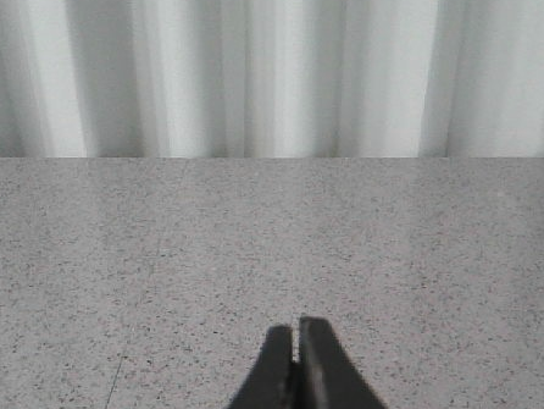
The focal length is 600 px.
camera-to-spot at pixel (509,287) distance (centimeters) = 48
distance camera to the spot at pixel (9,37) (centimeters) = 67
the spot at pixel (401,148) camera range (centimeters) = 72
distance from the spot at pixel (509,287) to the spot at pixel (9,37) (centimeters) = 57
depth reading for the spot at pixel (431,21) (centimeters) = 64
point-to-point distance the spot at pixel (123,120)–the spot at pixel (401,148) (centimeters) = 33
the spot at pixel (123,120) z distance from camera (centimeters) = 72
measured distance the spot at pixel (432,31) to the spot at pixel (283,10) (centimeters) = 16
